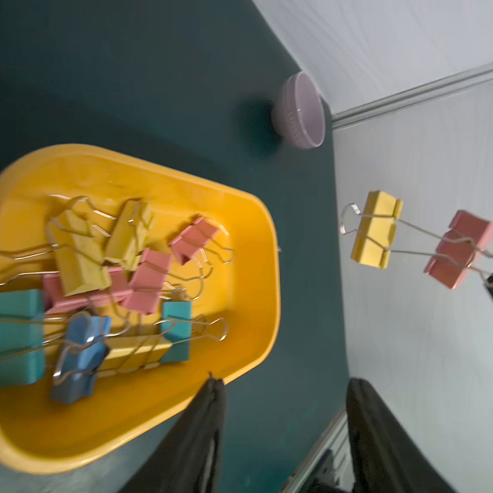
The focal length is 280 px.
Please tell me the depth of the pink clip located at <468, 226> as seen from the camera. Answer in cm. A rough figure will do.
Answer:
19 cm
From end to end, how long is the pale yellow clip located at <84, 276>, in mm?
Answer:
53 mm
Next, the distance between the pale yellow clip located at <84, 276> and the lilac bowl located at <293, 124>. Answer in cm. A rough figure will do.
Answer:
34 cm
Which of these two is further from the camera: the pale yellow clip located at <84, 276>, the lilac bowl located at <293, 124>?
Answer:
the lilac bowl
